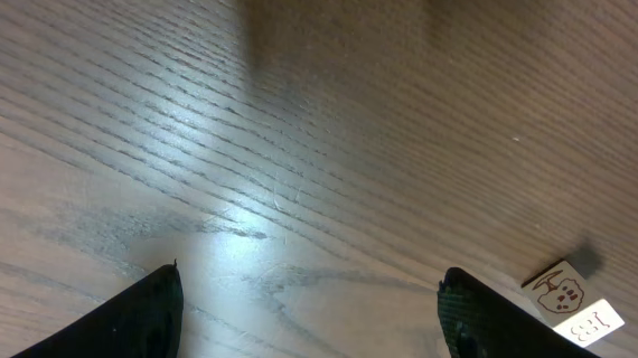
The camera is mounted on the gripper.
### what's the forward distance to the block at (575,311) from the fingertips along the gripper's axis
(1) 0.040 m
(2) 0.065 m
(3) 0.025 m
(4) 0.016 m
(2) 0.065 m

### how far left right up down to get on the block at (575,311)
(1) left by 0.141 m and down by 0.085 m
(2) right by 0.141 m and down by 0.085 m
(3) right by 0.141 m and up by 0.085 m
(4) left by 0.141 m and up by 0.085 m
(2) right by 0.141 m and down by 0.085 m

